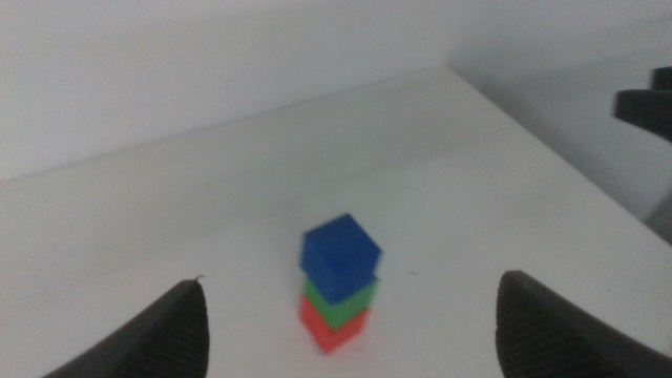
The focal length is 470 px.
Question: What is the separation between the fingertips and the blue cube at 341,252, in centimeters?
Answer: 29.0 cm

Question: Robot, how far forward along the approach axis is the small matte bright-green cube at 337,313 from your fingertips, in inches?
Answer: 10.4 in

